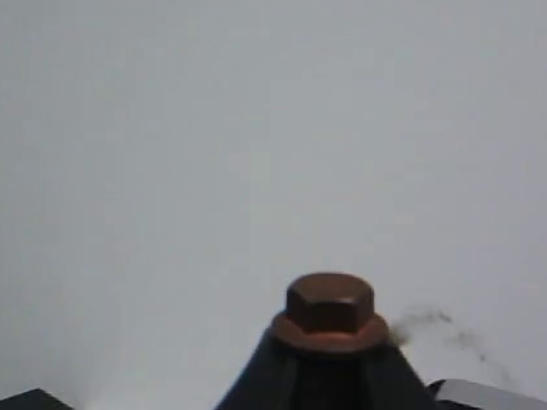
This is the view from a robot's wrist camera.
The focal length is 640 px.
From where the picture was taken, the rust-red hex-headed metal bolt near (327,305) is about 0.102 metres away.
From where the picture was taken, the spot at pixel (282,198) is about 0.510 metres away.
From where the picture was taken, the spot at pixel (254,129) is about 0.513 metres away.
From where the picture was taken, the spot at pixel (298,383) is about 0.101 metres away.
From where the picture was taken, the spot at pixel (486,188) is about 0.435 metres away.
